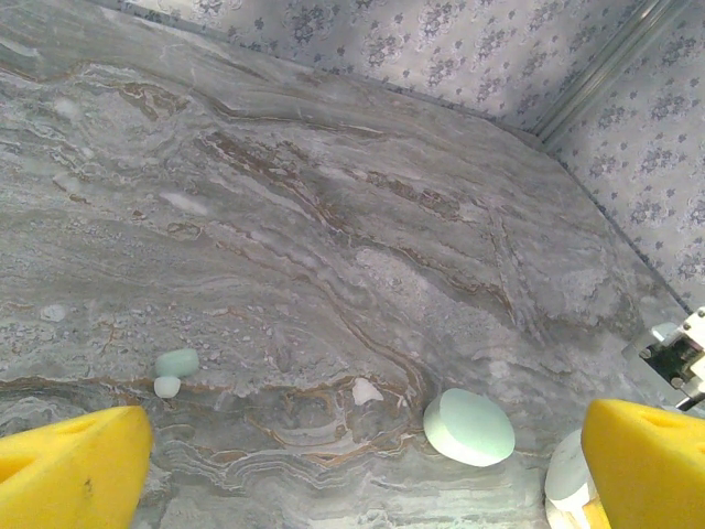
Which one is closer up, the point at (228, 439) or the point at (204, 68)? point at (228, 439)
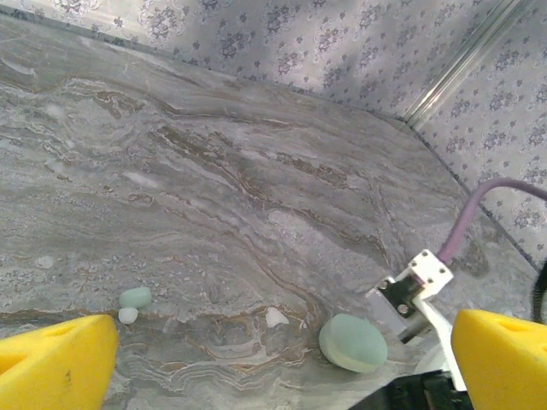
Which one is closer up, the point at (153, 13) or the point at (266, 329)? point at (266, 329)
